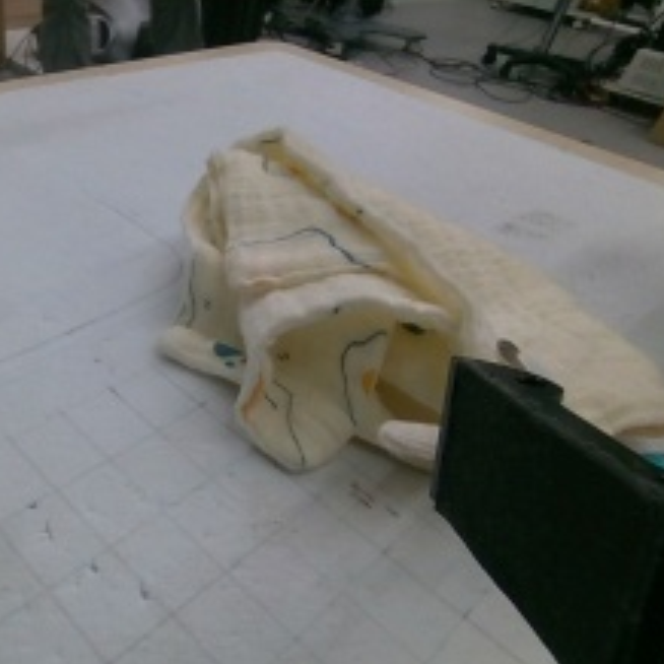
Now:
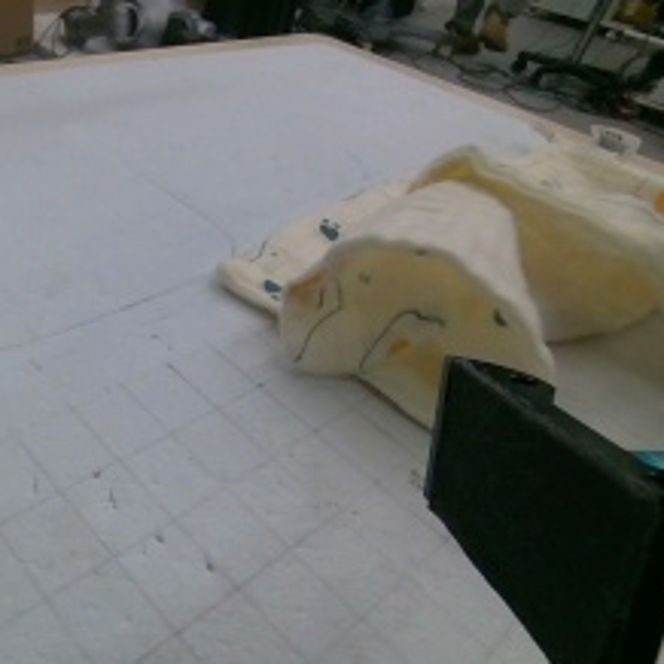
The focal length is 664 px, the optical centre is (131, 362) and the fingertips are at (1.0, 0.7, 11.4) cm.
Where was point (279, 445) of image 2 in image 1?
[219, 465]
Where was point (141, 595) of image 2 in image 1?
[73, 628]
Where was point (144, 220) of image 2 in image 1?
[92, 241]
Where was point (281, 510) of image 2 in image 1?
[219, 531]
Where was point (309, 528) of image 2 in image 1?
[246, 549]
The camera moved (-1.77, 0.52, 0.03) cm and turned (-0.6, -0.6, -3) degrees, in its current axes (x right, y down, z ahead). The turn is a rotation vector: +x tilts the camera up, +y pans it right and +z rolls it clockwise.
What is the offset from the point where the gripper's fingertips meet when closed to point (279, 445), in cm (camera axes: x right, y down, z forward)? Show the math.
Same point in image 1: (219, 465)
Lens distortion: small
With the camera's turn undone = (219, 465) rotated by (0.6, 0.6, 3) degrees = (221, 463)
Parallax in x = 221 − 279 = -58 px
Pixels from centre = 221 − 131 = 90 px
Depth = (focal length × move right − pixels from centre × move ahead) / parallax = (664 × (-1.77) − 90 × 0.03) / (-58) = (-1175.28 − 2.7) / (-58) = -1177.98 / (-58) = 20.3 cm
Right of the camera = (x − centre x) × depth / focal length = (279 − 131) × 20.3 / 664 = 4.5 cm
Down from the camera = (y − centre y) × depth / focal length = (445 − 362) × 20.3 / 664 = 2.5 cm
From the fingertips = (right, down, depth) − fingertips = (4.5, 2.5, 20.3) − (1.0, 0.7, 11.4) = (3.5, 1.8, 8.9) cm
Is that point where the fingertips would close? no
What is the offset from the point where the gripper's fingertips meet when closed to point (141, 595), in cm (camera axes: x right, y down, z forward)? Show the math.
Same point in image 1: (73, 628)
Lens distortion: small
With the camera's turn undone = (73, 628) rotated by (0.6, 0.6, 3) degrees = (67, 617)
Parallax in x = 67 − 141 = -74 px
Pixels from centre = 67 − 131 = -64 px
Depth = (focal length × move right − pixels from centre × move ahead) / parallax = (664 × (-1.77) − (-64) × 0.03) / (-74) = (-1175.28 − (-1.92)) / (-74) = -1173.36 / (-74) = 15.9 cm
Right of the camera = (x − centre x) × depth / focal length = (141 − 131) × 15.9 / 664 = 0.2 cm
Down from the camera = (y − centre y) × depth / focal length = (595 − 362) × 15.9 / 664 = 5.6 cm
From the fingertips = (right, down, depth) − fingertips = (0.2, 5.6, 15.9) − (1.0, 0.7, 11.4) = (-0.8, 4.9, 4.5) cm
Is that point where the fingertips would close? no
